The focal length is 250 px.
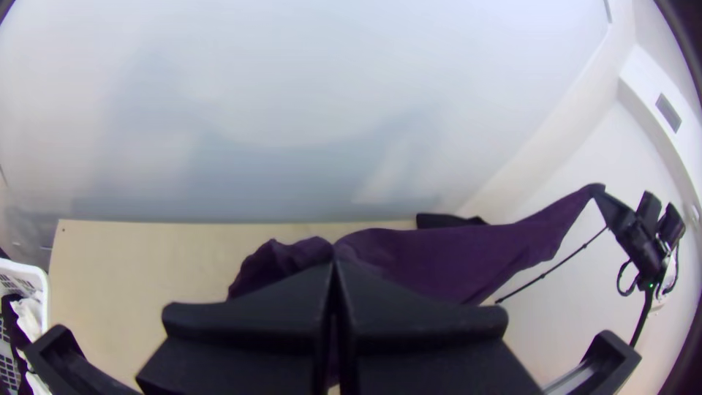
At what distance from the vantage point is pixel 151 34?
0.255 meters

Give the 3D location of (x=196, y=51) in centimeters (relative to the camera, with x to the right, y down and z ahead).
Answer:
(-22.6, -24.9, 31.7)

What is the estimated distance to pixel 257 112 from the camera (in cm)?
45.7

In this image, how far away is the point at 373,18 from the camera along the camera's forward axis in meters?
0.361

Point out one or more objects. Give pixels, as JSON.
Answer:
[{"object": "dark cloth", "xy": [439, 255]}]

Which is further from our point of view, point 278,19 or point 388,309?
point 278,19

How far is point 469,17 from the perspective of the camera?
377mm

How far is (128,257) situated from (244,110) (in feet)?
1.204

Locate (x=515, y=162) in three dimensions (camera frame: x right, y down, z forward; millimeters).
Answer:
(870, -189, 965)

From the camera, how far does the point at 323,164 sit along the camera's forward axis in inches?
25.10

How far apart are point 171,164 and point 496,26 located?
82.6 cm

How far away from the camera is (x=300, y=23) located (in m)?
0.339

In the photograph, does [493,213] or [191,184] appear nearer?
[191,184]

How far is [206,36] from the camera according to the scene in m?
0.303

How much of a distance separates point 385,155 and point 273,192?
323 mm

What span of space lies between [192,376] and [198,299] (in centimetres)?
43.6

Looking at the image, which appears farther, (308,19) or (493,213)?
(493,213)

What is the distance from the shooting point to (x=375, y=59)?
434 millimetres
